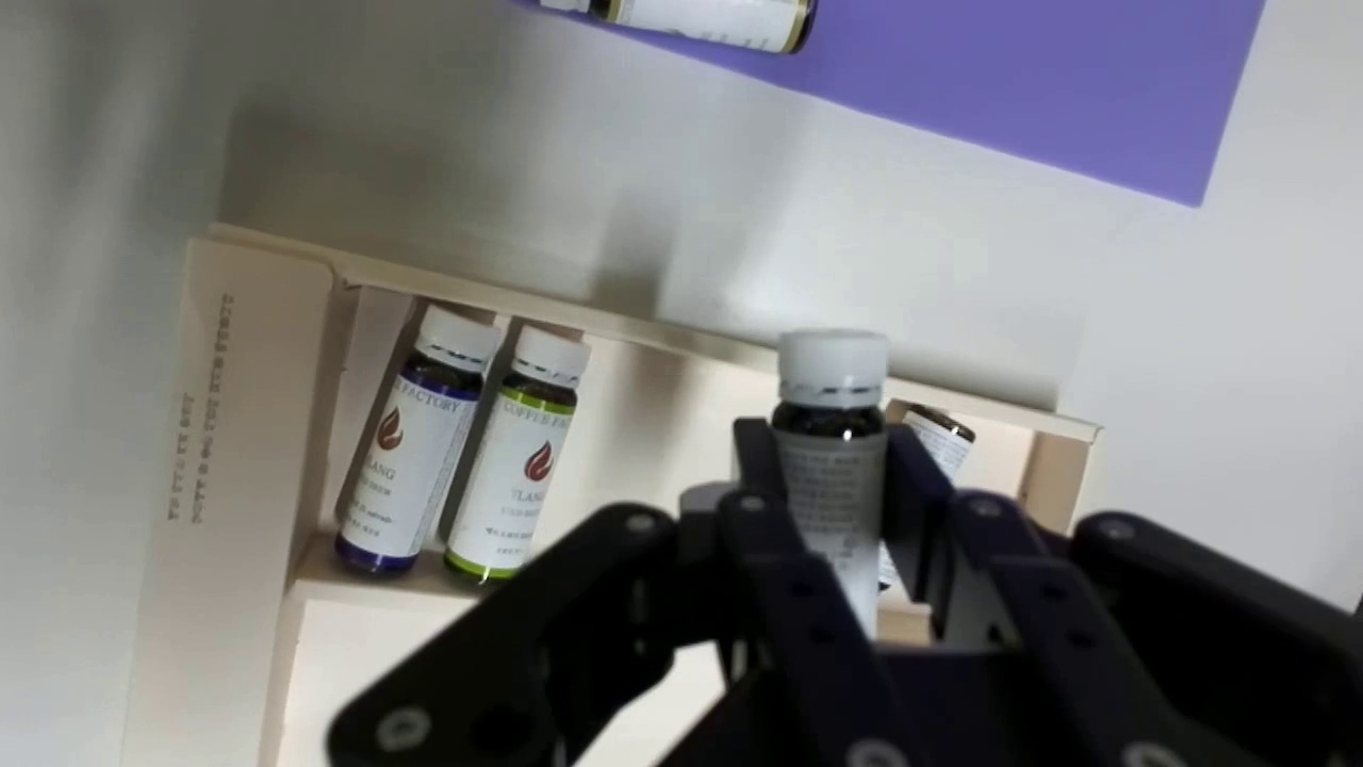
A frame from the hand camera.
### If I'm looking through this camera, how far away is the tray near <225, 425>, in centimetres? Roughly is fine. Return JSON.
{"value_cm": 20}

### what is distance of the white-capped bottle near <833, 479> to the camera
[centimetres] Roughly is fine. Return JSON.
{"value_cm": 15}

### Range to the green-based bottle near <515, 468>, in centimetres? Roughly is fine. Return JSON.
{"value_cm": 23}

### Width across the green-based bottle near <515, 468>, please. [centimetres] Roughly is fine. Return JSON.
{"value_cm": 2}

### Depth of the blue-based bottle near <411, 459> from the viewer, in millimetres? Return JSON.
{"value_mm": 220}

